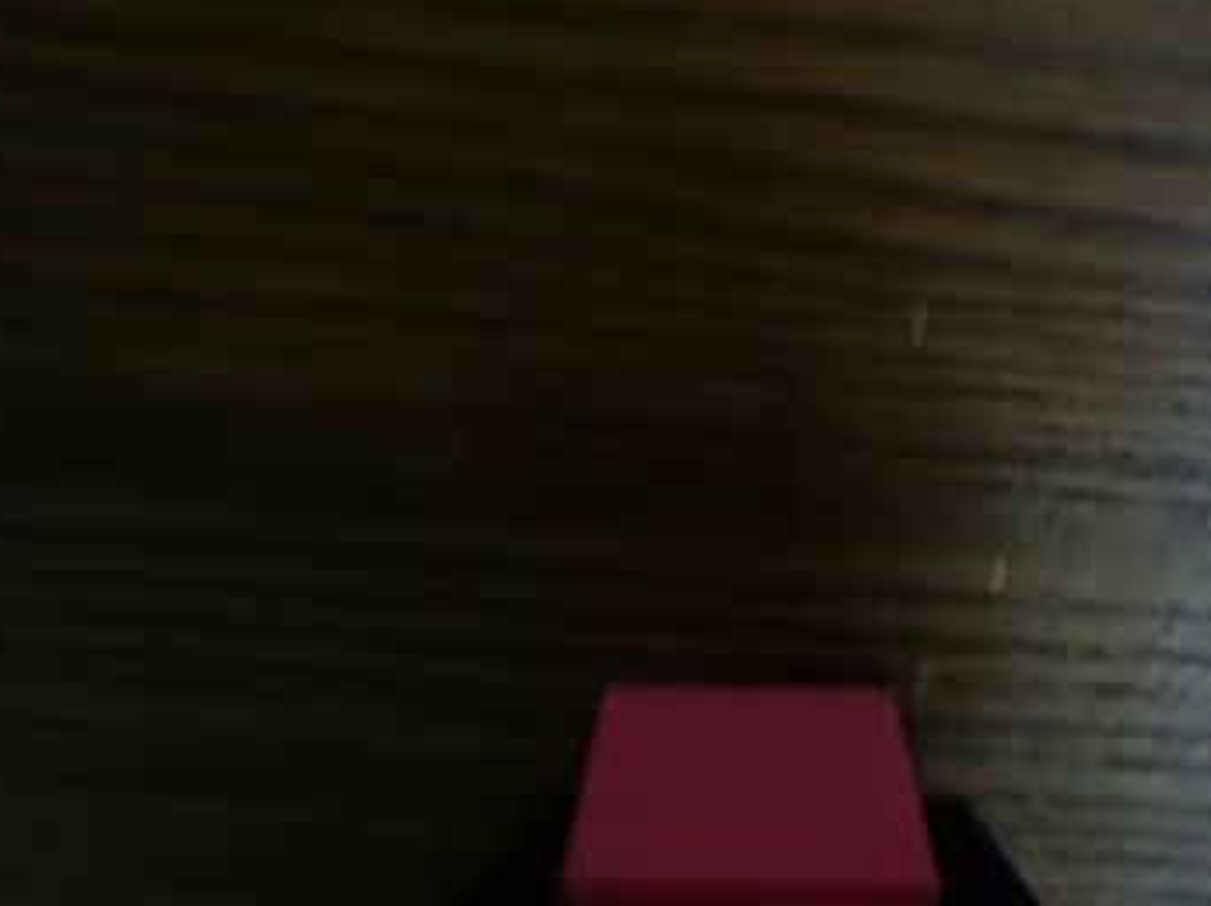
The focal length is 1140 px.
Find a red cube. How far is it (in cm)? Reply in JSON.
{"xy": [747, 862], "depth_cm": 8.0}
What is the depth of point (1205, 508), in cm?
9.7
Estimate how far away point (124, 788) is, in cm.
10.6
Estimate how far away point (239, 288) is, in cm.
9.4
